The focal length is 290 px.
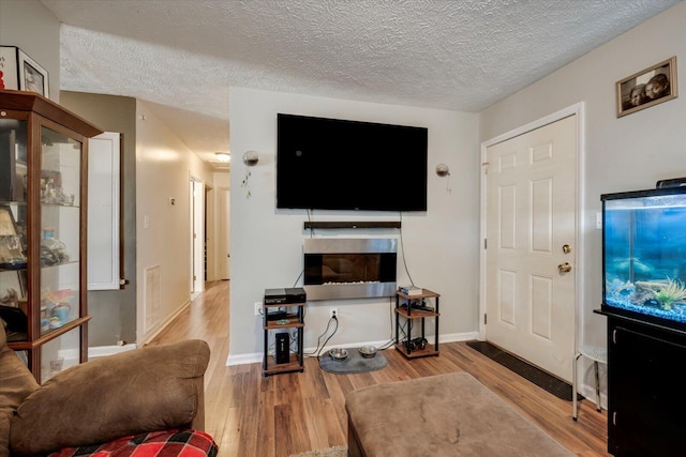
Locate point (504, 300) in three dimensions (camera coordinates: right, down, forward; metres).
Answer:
(1.59, 0.71, 2.85)

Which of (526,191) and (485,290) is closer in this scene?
(526,191)

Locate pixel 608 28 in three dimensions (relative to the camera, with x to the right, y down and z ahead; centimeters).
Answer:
(167, -126, 181)

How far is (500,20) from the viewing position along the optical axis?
174cm

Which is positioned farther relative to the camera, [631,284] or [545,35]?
[545,35]

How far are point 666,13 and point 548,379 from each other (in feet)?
8.30

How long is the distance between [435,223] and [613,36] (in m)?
1.86

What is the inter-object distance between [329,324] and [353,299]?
0.34 m

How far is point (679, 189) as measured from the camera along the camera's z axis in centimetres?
126

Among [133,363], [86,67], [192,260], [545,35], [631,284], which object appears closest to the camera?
[133,363]

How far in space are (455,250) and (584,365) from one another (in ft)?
4.58

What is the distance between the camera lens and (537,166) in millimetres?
2475

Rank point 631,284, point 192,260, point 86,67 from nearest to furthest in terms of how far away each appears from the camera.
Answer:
point 631,284, point 86,67, point 192,260

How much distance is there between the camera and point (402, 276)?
9.75 ft

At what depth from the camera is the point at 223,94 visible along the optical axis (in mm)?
2756

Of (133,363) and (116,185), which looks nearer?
(133,363)

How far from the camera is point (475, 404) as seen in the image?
1240 millimetres

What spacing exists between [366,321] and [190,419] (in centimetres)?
201

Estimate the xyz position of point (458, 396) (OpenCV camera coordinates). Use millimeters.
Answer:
(517, 756, 1295)

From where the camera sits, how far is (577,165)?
7.02ft

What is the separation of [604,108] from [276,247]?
2.71 meters

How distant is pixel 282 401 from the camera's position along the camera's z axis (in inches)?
79.4

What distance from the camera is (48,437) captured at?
0.96m
